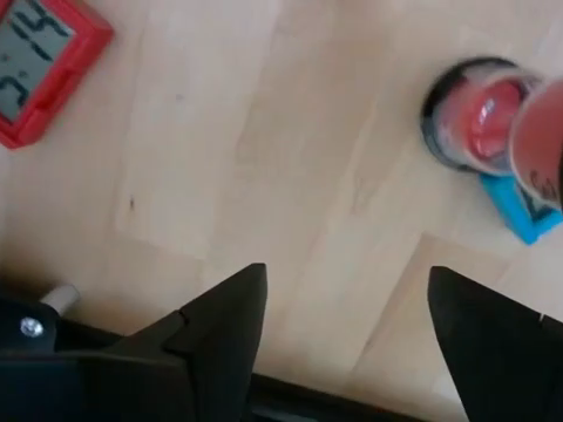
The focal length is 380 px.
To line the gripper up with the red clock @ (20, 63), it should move 11.9 centimetres to the left and 6.0 centimetres up.
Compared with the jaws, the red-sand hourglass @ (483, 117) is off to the right.
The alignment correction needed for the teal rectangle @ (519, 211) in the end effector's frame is 7.8 centimetres to the right and 0.2 centimetres up.
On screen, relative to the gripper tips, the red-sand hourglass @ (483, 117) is higher.
